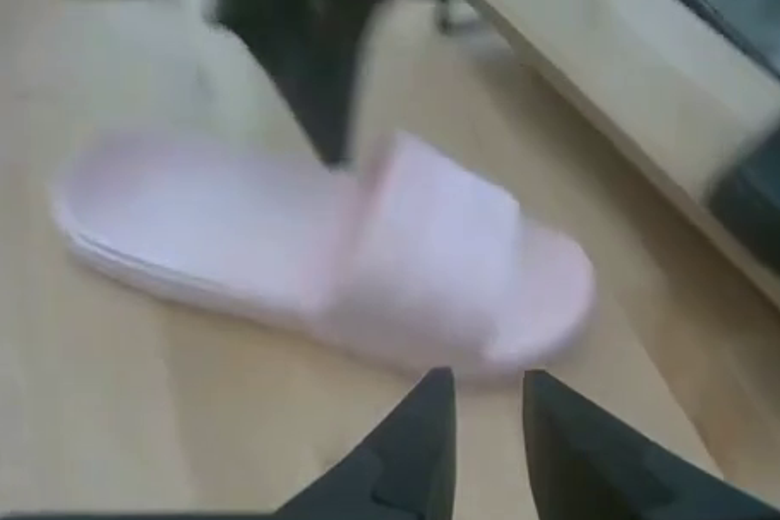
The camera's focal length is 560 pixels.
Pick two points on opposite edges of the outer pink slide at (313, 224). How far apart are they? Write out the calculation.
Physical size ≈ 27.1 cm
Opposite edges: (80, 155), (590, 306)
Size in pixels = √((590 - 80)² + (306 - 155)²) = 532 px
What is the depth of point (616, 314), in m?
0.317
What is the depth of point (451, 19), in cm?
43.3
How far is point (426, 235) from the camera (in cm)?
26.3
